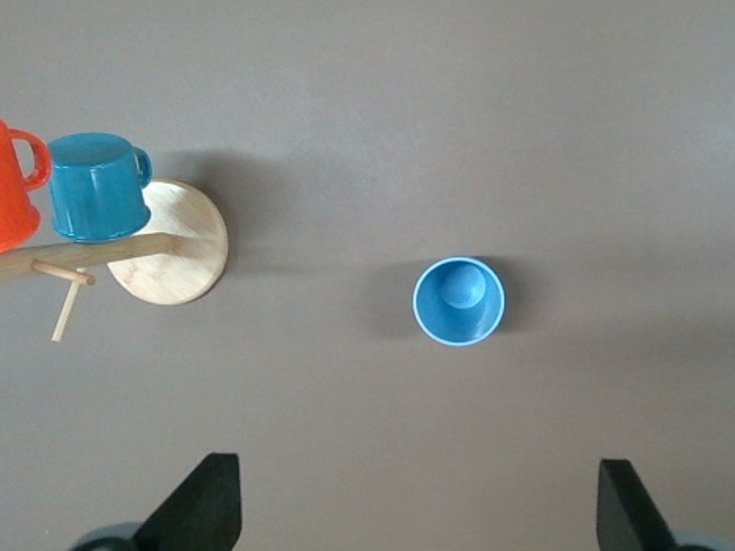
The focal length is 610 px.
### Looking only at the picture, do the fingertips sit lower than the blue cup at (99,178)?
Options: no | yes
yes

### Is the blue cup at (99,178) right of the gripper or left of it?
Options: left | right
left

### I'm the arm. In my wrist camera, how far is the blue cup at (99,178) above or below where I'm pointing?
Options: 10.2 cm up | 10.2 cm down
10.2 cm up

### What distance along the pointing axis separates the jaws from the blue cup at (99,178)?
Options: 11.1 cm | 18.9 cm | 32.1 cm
32.1 cm

